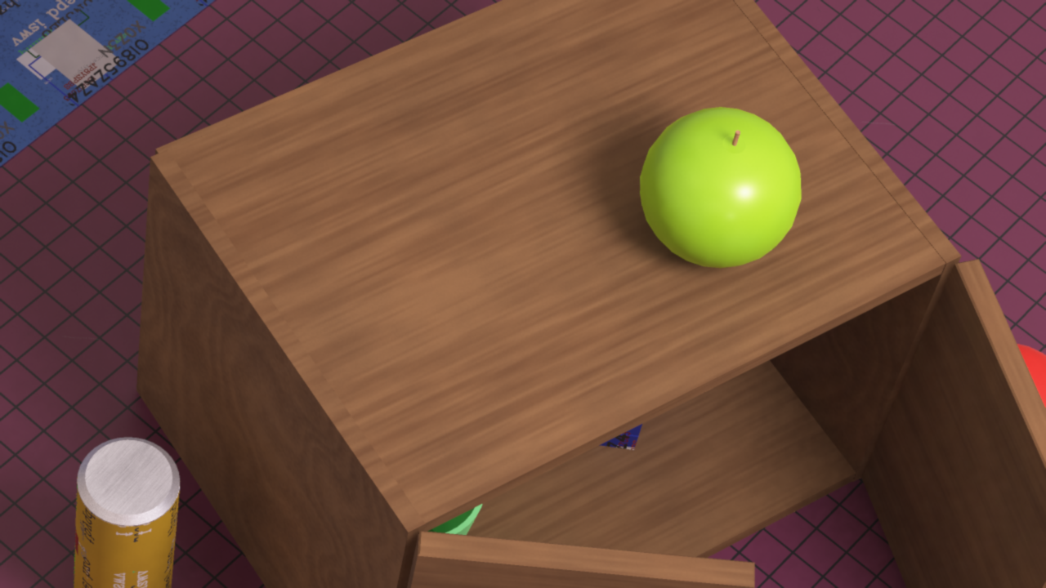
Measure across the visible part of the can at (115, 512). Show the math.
Actual size: about 5.2 cm
Opposite edges: (75, 511), (177, 514)
Size in pixels = sqrt((177 - 75)^2 + (514 - 511)^2) = 102 px
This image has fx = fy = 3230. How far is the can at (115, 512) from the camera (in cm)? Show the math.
Depth = focal length * actual size / size in pixels = 3230 * 5.2 / 102 = 164.7 cm
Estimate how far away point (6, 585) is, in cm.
178.0
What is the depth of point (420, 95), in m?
1.715
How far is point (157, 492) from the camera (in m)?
1.671
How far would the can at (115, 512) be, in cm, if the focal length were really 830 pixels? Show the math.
Depth = focal length * actual size / size in pixels = 830 * 5.2 / 102 = 42.3 cm
